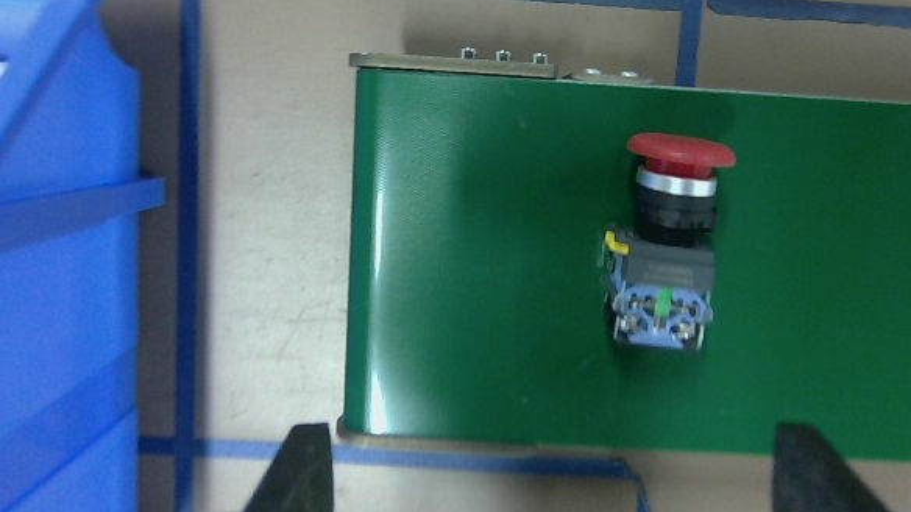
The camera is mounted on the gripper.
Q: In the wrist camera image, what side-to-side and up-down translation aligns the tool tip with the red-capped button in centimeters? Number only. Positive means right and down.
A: (+5.1, -5.3)
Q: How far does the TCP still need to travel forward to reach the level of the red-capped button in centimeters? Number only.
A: 12.2
